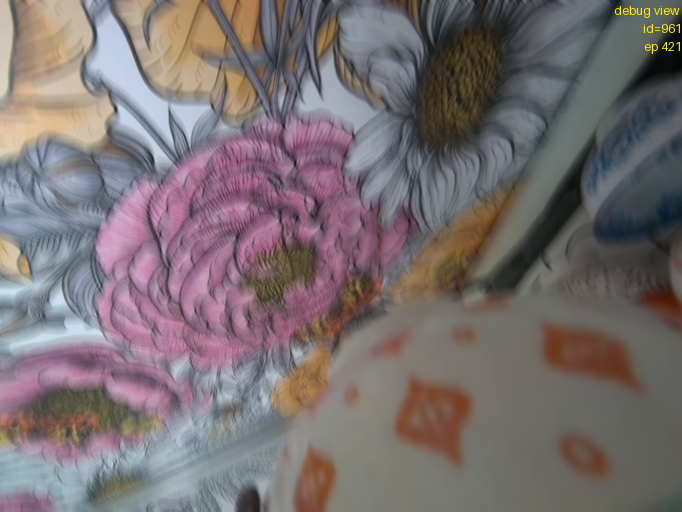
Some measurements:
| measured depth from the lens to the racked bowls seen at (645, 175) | 25 centimeters. |
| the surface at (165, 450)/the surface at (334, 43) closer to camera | The surface at (334, 43). |
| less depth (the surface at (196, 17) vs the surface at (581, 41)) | The surface at (196, 17). |
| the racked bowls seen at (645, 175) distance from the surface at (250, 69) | 24 centimeters. |
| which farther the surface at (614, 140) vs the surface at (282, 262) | The surface at (282, 262). |
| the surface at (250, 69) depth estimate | 24 centimeters. |
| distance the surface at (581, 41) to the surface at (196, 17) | 33 centimeters. |
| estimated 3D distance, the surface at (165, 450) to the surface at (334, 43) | 66 centimeters. |
